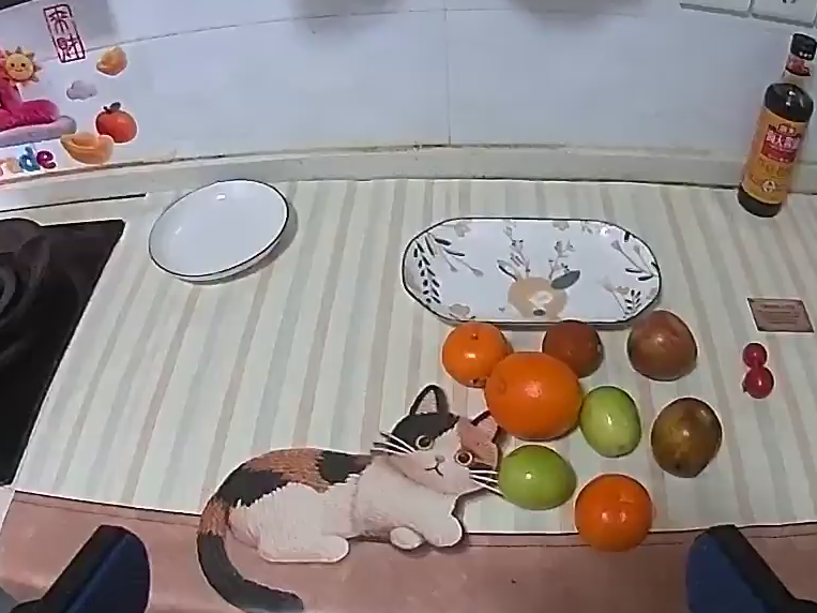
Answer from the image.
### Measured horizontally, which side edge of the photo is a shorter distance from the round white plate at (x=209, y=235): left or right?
left

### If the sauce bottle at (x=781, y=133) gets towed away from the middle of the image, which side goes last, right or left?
left

